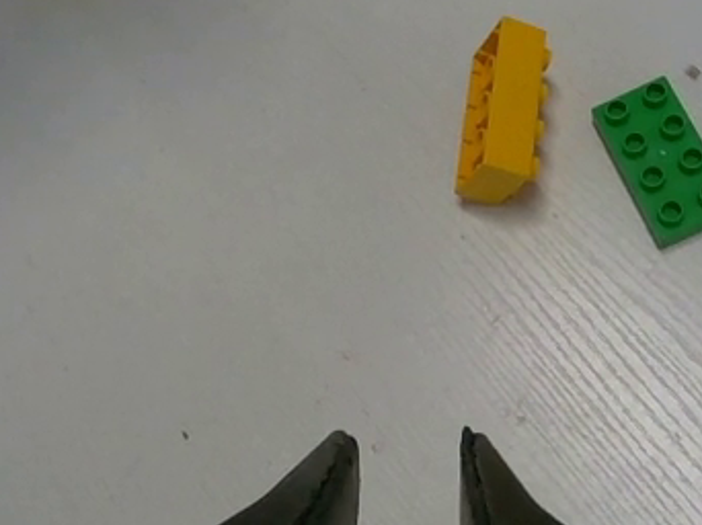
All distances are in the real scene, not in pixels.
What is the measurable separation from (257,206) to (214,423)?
0.321 ft

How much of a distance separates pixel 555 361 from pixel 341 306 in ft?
0.301

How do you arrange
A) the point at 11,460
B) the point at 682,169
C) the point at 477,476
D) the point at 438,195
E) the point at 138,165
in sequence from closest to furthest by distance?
1. the point at 477,476
2. the point at 682,169
3. the point at 438,195
4. the point at 11,460
5. the point at 138,165

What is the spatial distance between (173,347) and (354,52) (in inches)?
6.13

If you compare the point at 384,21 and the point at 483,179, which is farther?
the point at 384,21

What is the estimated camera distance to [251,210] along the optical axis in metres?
0.369

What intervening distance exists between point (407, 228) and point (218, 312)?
9.0cm

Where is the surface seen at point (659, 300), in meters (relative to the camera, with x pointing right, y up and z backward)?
(0.116, -0.014, -0.293)

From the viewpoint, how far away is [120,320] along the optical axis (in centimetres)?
37.1

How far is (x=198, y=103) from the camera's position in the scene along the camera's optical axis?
1.315 feet

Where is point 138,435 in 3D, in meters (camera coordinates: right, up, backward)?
(-0.090, -0.074, -0.347)

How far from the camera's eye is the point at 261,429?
328 millimetres

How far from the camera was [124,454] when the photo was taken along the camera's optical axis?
34.6cm

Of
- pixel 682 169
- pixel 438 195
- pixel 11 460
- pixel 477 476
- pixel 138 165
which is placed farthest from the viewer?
pixel 138 165

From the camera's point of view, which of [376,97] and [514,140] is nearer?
[514,140]

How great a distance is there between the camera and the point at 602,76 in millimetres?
335

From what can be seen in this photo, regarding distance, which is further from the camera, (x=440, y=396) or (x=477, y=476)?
(x=440, y=396)

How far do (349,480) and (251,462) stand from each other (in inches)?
7.72

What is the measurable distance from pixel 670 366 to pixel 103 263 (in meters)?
0.254

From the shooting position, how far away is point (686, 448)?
270 mm

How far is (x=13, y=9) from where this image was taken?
0.466m

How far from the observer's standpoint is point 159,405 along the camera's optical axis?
34.9cm

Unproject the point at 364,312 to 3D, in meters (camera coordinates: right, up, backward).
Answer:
(0.006, -0.021, -0.332)
